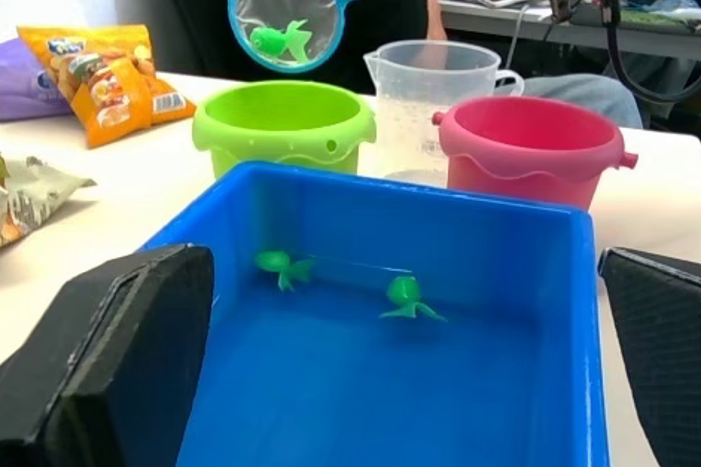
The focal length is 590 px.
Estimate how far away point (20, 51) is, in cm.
56.9
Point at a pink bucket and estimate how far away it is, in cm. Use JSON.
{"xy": [536, 133], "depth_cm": 40.7}
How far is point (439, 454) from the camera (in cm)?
23.6
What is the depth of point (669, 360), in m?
0.078
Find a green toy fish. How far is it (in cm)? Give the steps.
Position in the image: (404, 295)
Endpoints: (413, 317), (415, 277)
Apparent span = sqrt((415 - 413)^2 + (317 - 277)^2) = 40 px
Physical span ≈ 2.3 cm
Distance = focal length * physical span / apparent span = 590 * 2.3 / 40 = 33.9 cm
